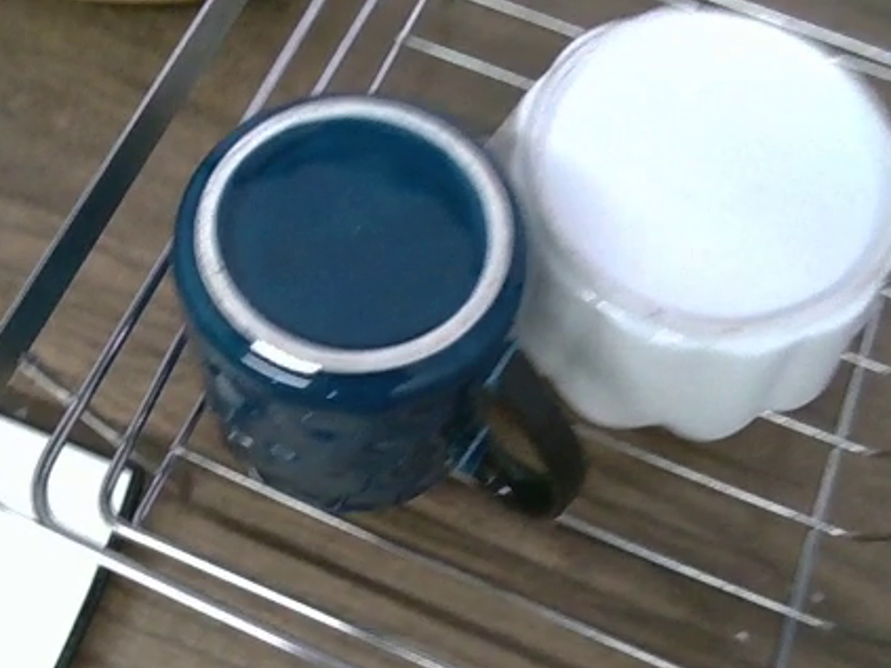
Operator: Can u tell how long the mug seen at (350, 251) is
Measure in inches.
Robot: 4.3 inches.
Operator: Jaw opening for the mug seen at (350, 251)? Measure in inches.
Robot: I'd put it at 3.0 inches.
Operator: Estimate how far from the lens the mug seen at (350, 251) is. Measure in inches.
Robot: Approximately 7.2 inches.
